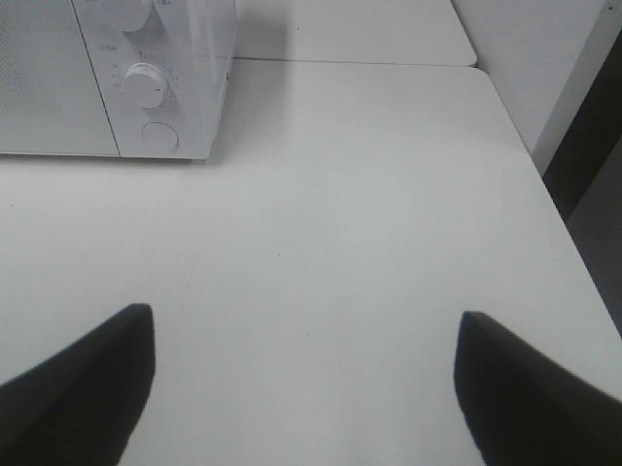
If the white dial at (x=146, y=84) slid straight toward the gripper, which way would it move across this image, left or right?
right
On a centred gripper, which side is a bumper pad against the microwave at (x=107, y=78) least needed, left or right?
right
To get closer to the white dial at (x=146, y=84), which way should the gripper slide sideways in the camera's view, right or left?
left
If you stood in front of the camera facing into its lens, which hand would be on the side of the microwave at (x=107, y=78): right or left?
right
